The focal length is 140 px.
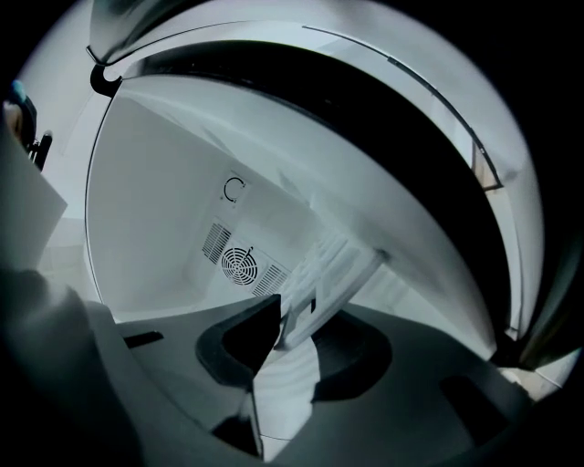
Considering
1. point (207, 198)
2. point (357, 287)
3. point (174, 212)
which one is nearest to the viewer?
point (357, 287)

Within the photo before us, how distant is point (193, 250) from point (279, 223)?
0.209m

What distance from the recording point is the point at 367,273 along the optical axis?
67mm

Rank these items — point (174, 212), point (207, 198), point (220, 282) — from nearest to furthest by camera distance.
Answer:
point (174, 212)
point (207, 198)
point (220, 282)

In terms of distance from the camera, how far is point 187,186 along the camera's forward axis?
0.591 ft

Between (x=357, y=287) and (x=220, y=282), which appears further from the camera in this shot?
(x=220, y=282)

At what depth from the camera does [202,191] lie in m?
0.214

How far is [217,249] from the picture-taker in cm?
25.8

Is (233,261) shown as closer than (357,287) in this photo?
No

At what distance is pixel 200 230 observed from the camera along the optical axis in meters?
0.255

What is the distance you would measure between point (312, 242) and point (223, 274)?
7.78 inches

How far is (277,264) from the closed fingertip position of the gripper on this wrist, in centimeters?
13.9

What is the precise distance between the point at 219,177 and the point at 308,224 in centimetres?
18.1

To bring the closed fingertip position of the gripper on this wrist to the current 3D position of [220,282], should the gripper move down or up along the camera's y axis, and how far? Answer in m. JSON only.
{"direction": "down", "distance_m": 0.060}

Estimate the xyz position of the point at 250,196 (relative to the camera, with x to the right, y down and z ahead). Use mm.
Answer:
(-74, -59, 231)

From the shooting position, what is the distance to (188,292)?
0.916 ft

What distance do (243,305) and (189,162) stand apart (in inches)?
7.86

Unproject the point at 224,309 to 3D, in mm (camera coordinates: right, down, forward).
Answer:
(-41, 48, 71)

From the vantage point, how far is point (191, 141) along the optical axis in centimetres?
13.6

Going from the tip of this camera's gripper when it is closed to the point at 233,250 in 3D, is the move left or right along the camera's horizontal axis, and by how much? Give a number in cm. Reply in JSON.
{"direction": "left", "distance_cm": 10.7}

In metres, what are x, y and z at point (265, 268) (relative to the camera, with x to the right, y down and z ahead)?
(-0.049, 0.071, 0.248)

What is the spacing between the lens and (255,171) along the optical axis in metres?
0.221

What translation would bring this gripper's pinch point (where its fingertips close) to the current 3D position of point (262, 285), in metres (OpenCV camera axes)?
(-0.052, 0.056, 0.149)

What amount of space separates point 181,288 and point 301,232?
32.5 centimetres

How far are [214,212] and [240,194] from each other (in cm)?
6.5

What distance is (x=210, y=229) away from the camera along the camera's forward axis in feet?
0.830

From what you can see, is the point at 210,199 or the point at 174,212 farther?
the point at 210,199
